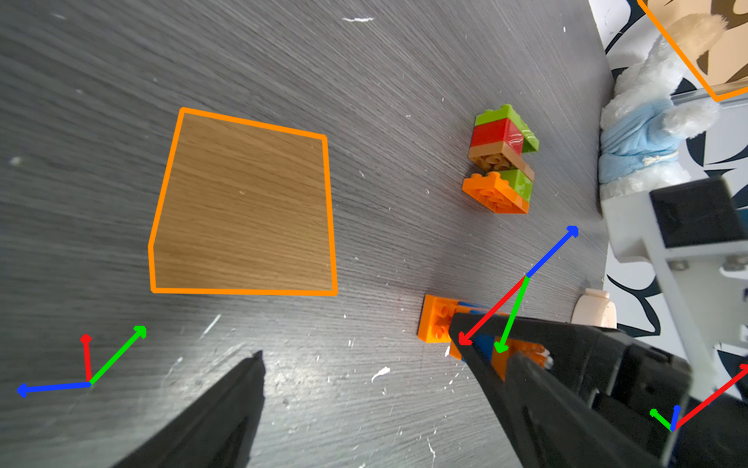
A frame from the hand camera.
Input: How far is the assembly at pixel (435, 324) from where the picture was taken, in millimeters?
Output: Approx. 197 mm.
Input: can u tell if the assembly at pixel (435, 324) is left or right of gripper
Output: Right.
